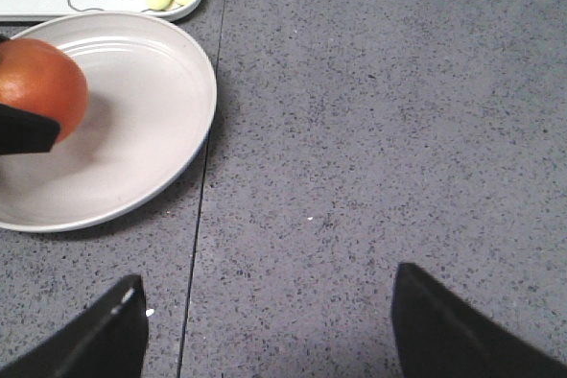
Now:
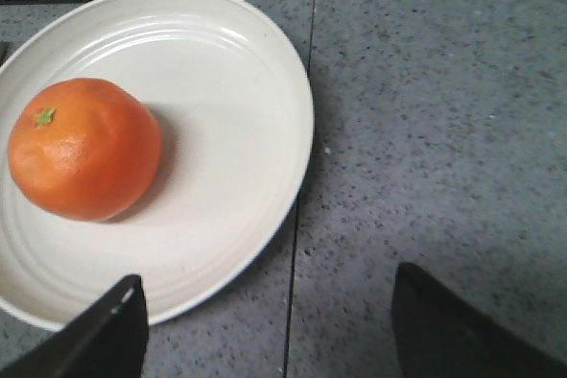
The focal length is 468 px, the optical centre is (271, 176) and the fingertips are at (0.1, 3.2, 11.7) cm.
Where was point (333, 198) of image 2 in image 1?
[231, 152]
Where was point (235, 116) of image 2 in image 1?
[161, 100]
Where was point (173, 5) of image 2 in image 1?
[113, 25]
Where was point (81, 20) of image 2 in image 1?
[39, 34]
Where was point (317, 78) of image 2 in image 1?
[222, 78]
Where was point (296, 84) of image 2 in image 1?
[206, 76]
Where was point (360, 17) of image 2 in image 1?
[253, 41]
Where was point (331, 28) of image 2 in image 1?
[233, 47]
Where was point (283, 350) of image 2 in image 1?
[193, 245]
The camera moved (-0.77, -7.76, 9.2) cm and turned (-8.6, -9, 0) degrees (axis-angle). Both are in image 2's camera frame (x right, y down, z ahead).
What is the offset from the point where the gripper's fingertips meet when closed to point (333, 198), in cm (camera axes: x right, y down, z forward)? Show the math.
Match in image 1: (231, 152)
Lens distortion: small
Corrected for the turn = (231, 152) rotated by (8.6, 9, 0) degrees = (305, 80)
Disparity in y = 80 - 198 = -118 px
Pixels from centre = 80 - 176 = -96 px
Depth = (focal length × move down - pixels from centre × move ahead) / disparity = (468 × (-7.76) - (-96) × 9.2) / (-118) = (-3631.68 - (-883.2)) / (-118) = -2748.48 / (-118) = 23.3 cm
Right of the camera = (x - centre x) × depth / focal length = (333 - 271) × 23.3 / 468 = 3.1 cm
Down from the camera = (y - centre y) × depth / focal length = (198 - 176) × 23.3 / 468 = 1.1 cm
From the fingertips = (right, down, depth) - fingertips = (3.1, 1.1, 23.3) - (0.1, 3.2, 11.7) = (3.0, -2.1, 11.6) cm
Between the fingers? no
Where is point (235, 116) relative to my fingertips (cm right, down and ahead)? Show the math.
Match in image 1: (161, 100)
Lens distortion: small
Corrected for the turn = (161, 100) rotated by (8.6, 9, 0) degrees = (234, 28)
Disparity in y = 28 - 116 = -88 px
Pixels from centre = 28 - 176 = -148 px
Depth = (focal length × move down - pixels from centre × move ahead) / disparity = (468 × (-7.76) - (-148) × 9.2) / (-88) = (-3631.68 - (-1361.6)) / (-88) = -2270.08 / (-88) = 25.8 cm
Right of the camera = (x - centre x) × depth / focal length = (235 - 271) × 25.8 / 468 = -2.0 cm
Down from the camera = (y - centre y) × depth / focal length = (116 - 176) × 25.8 / 468 = -3.3 cm
From the fingertips = (right, down, depth) - fingertips = (-2.0, -3.3, 25.8) - (0.1, 3.2, 11.7) = (-2.1, -6.5, 14.1) cm
Between the fingers? no
